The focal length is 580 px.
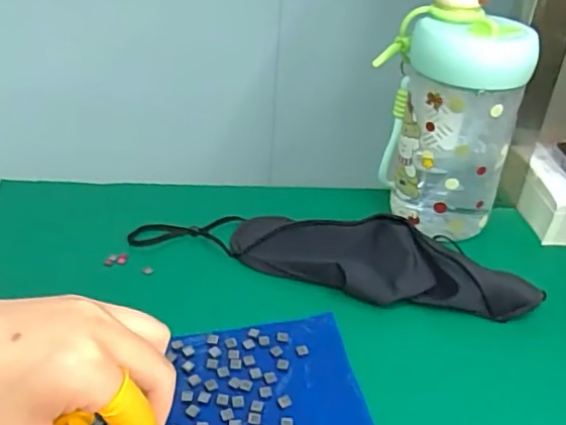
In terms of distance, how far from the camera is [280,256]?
41.2 centimetres

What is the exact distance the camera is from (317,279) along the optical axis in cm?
40.4

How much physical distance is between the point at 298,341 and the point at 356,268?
7.1 cm

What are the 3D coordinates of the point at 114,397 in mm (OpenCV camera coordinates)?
(-68, 74, 234)

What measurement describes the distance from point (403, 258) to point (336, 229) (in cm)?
5.2

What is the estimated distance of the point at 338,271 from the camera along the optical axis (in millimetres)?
396

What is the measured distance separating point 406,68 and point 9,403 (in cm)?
36.1

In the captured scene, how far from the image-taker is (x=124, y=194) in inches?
19.91

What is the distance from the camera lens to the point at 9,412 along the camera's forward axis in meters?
0.225

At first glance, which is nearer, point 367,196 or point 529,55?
point 529,55

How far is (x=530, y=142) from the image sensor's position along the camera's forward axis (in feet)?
1.667

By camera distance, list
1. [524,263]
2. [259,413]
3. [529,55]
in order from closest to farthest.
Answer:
1. [259,413]
2. [529,55]
3. [524,263]

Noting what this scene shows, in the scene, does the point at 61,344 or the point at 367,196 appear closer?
the point at 61,344

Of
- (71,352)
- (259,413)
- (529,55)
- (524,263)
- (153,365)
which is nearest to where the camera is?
(71,352)

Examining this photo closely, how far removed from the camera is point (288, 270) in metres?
0.409

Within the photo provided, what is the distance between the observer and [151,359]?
0.258 metres

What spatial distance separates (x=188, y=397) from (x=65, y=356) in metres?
0.109

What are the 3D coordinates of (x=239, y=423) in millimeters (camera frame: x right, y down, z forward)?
(-23, 112, 309)

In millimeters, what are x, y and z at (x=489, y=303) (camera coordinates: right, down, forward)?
(138, 60, 382)

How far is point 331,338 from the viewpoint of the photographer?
1.177 ft

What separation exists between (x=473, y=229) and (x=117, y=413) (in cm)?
32.7

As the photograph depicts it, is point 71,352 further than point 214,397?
No

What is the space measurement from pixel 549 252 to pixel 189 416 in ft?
1.058
